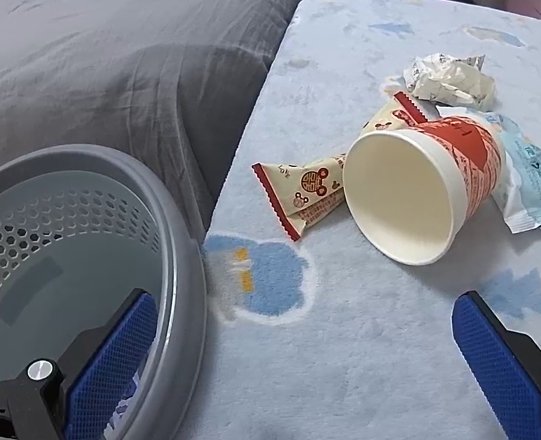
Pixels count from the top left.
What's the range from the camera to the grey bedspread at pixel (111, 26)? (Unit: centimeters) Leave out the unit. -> 37.0
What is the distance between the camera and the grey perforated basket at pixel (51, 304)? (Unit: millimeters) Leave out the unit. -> 341
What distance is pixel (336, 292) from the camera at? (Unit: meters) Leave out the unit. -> 0.190
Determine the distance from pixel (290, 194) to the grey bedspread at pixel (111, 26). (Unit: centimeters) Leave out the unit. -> 33.5
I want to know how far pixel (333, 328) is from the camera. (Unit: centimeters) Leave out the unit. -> 17.8
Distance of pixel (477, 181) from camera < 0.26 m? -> Yep.
